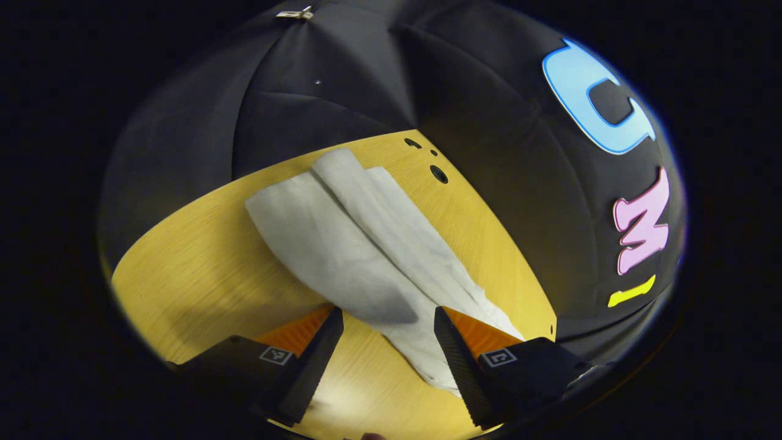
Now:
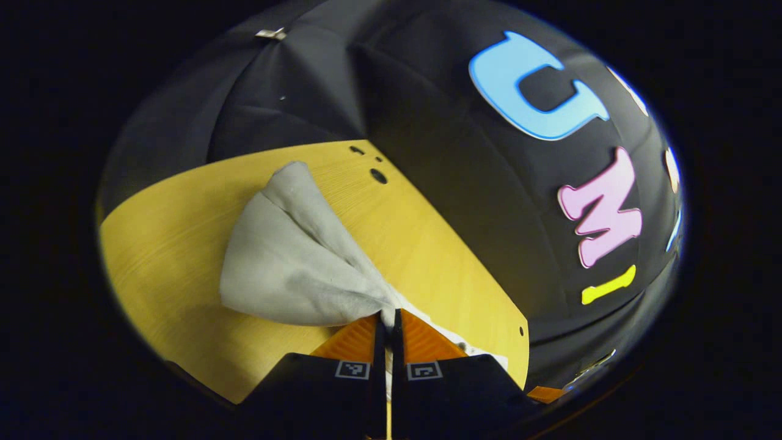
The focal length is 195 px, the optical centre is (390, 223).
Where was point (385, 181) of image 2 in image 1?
[445, 179]
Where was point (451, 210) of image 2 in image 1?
[508, 211]
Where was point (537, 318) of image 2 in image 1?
[566, 318]
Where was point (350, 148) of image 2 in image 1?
[406, 140]
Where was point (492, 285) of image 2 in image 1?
[535, 286]
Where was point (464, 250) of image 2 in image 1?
[515, 252]
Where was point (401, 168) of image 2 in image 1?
[458, 164]
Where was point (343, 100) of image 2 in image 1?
[391, 84]
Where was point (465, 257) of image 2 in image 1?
[516, 260]
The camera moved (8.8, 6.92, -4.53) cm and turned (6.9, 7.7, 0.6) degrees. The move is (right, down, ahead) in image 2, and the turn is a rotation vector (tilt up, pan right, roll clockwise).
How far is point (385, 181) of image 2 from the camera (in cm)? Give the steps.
In image 1: (445, 179)
Lens distortion: too large to triangulate
Depth ≈ 52.2 cm
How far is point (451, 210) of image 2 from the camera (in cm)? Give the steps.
In image 1: (508, 211)
Lens distortion: too large to triangulate
Depth ≈ 60.6 cm
